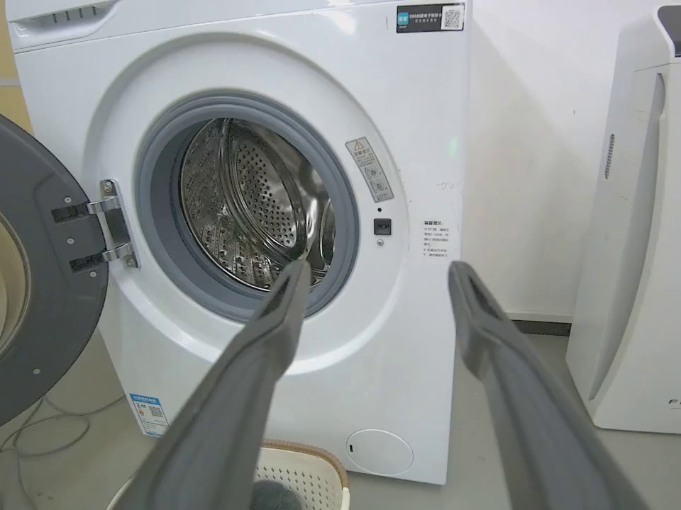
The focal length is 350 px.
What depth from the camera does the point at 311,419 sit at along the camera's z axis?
0.588 meters

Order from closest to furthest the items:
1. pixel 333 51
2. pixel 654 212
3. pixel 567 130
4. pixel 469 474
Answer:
pixel 333 51
pixel 654 212
pixel 469 474
pixel 567 130

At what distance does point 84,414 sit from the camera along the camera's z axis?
861 mm

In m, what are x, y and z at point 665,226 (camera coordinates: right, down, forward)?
(0.476, -0.042, 0.464)

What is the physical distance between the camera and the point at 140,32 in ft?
1.398

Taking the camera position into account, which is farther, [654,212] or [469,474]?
[469,474]

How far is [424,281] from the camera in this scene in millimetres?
437

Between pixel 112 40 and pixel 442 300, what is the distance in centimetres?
52.0

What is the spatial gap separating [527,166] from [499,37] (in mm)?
292

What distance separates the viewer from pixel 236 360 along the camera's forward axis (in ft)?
0.259

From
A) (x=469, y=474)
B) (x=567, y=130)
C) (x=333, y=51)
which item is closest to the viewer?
(x=333, y=51)

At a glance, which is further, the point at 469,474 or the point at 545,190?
the point at 545,190

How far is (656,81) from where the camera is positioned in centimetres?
44.1

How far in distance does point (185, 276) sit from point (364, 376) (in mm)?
318

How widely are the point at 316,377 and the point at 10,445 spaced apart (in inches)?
29.96

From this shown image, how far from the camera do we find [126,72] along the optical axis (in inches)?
17.86

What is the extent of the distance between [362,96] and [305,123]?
8.3 cm

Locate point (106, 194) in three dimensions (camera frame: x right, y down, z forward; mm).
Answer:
(-346, -90, 544)

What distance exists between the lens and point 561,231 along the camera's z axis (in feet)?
2.733

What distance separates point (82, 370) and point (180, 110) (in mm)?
918

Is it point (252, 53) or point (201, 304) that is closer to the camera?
point (252, 53)

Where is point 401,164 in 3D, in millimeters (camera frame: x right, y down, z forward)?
(70, -103, 392)

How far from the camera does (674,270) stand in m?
0.480
